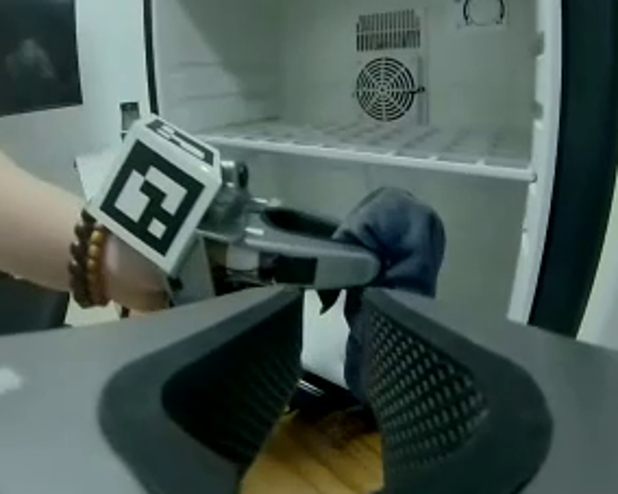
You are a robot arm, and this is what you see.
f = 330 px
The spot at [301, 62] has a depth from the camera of 42.3 centimetres.
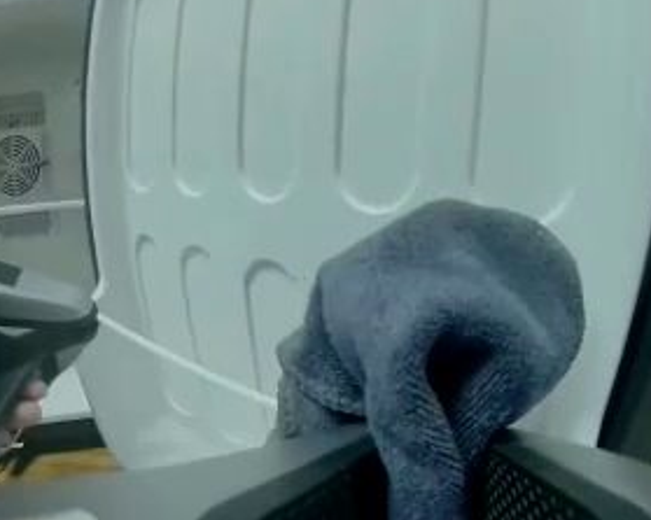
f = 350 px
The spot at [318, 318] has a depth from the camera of 10.2 centimetres.
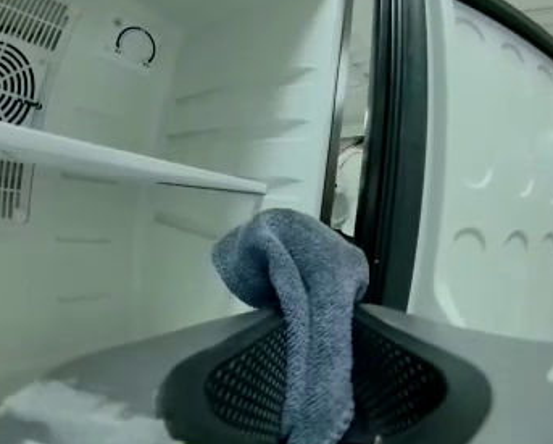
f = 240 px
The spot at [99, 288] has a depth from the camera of 23.8 centimetres.
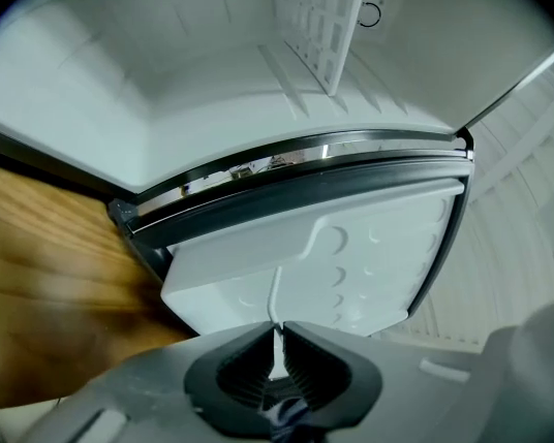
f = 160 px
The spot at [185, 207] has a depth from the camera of 12.7 centimetres.
